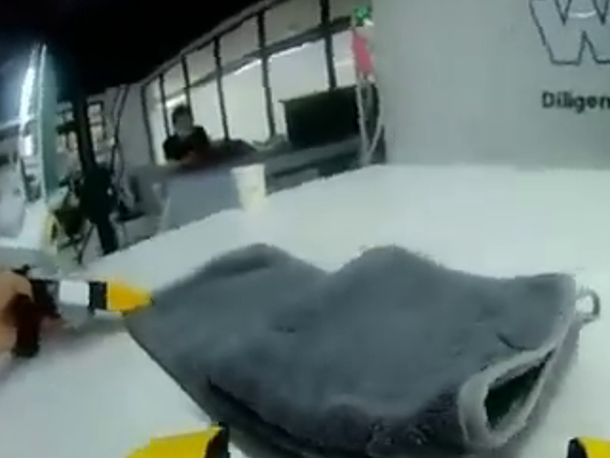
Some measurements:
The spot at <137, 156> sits 6.42 metres from the camera.
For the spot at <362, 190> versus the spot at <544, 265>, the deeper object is the spot at <362, 190>.
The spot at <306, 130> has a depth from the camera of 4.03 metres.
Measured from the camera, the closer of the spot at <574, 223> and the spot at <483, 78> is the spot at <574, 223>.
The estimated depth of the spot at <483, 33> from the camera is 2.26 metres.
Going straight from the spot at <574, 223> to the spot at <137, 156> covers 6.92 metres.
